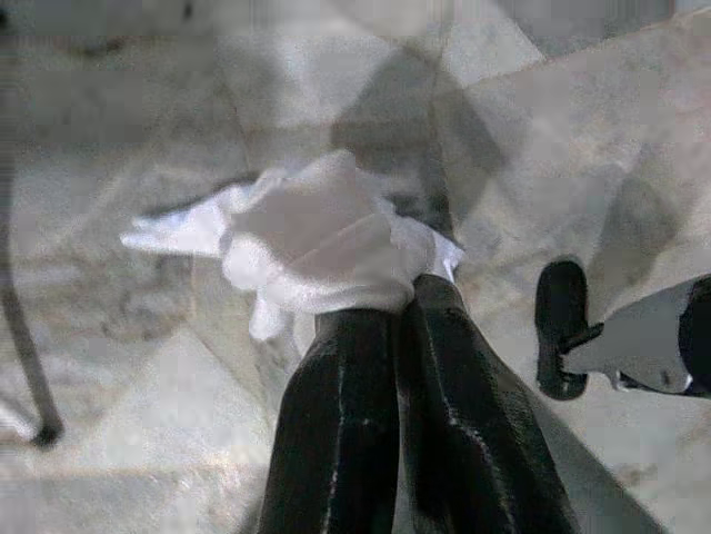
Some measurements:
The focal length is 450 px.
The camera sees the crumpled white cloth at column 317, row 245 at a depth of 8.2 centimeters.
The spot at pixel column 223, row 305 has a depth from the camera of 61.4 centimeters.
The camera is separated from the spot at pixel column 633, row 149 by 64.1 centimeters.
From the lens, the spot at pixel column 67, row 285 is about 60.9 centimeters away.
